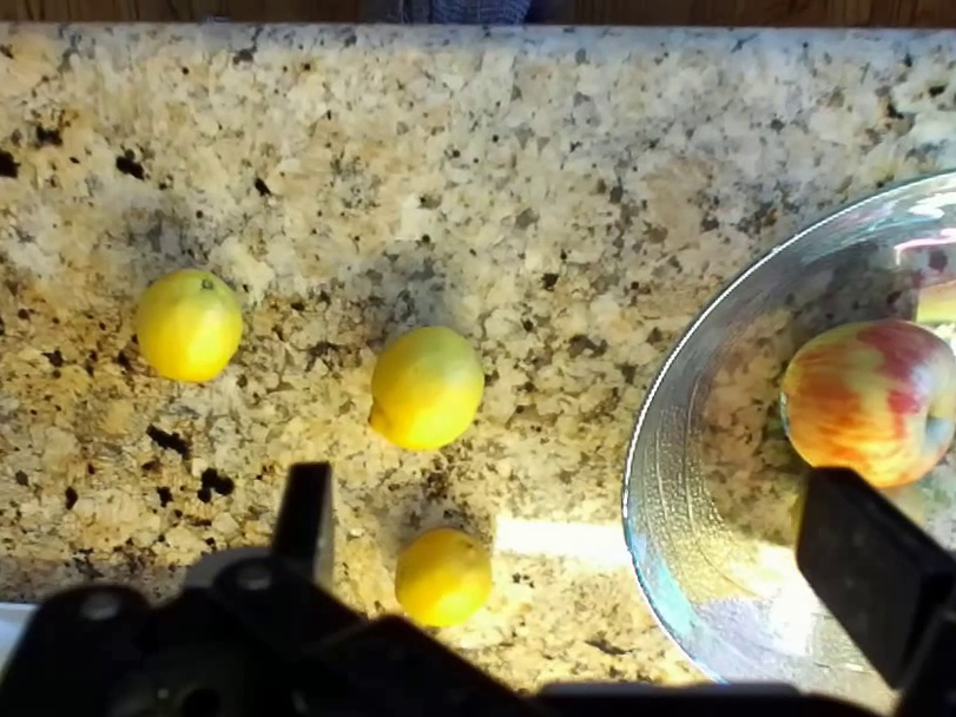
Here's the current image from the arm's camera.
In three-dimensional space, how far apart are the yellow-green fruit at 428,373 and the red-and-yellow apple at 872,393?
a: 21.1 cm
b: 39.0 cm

a

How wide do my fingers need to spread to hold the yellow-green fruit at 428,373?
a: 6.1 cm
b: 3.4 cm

a

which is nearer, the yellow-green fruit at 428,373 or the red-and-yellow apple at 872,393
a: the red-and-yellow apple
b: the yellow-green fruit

a

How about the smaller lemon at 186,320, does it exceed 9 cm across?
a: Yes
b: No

b

